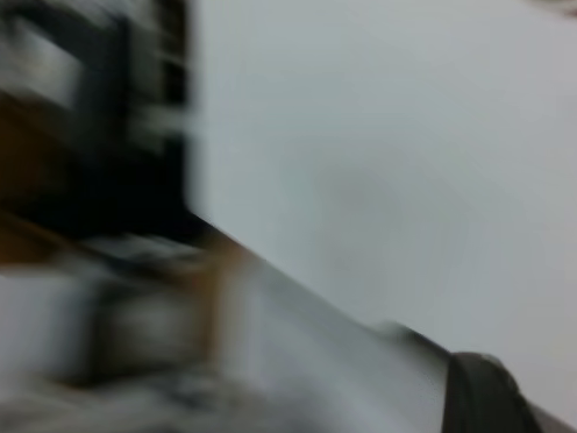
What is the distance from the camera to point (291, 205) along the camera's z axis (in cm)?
68.3

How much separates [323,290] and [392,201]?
0.468ft

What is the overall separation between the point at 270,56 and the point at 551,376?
0.39m

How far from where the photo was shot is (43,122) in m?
2.08

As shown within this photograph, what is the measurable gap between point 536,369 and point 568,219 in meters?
0.10

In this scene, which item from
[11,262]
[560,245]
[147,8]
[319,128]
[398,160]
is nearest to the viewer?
[560,245]

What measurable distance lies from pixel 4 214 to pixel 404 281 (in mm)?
1800

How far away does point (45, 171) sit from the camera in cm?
209.6

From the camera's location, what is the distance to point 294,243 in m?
0.69

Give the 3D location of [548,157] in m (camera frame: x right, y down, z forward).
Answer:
(0.146, -0.033, 0.407)

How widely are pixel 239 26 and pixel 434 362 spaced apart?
391 millimetres

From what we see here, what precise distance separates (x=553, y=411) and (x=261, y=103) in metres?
0.40

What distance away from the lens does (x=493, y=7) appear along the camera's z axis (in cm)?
42.2

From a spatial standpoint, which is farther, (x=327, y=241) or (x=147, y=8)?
(x=147, y=8)

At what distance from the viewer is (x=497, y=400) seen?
0.10 meters

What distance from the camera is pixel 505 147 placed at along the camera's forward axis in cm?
43.4

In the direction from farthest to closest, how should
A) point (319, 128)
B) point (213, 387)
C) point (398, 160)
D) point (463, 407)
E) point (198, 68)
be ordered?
point (213, 387), point (198, 68), point (319, 128), point (398, 160), point (463, 407)

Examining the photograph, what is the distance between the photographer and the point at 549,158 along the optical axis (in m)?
0.41

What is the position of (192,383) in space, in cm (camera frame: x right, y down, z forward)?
(-19.8, 34.5, 146.1)

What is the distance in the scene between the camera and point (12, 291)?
280.8 centimetres

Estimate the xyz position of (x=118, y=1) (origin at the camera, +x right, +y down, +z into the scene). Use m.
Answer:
(-0.330, -0.416, 1.363)

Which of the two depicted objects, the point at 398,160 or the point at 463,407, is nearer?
the point at 463,407

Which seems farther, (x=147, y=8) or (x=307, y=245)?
(x=147, y=8)
